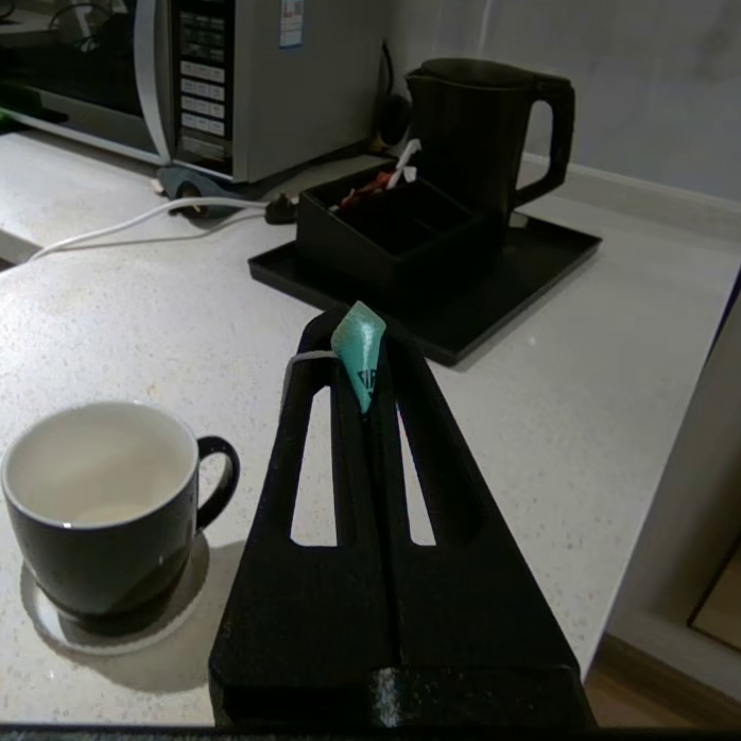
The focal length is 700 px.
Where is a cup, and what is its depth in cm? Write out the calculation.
Location: (104, 461)
Endpoints: (45, 595), (159, 408)
Apparent span = sqrt((159 - 45)**2 + (595 - 408)**2) = 219 px
True span ~ 10.6 cm
Distance = focal length * true span / apparent span = 700 * 10.6 / 219 = 33.9 cm
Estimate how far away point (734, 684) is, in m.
1.152
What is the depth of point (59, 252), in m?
0.732
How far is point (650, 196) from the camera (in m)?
0.913
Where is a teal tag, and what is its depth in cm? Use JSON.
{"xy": [359, 333], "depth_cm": 10.9}
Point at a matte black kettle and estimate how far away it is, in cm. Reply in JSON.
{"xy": [477, 95], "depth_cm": 69.5}
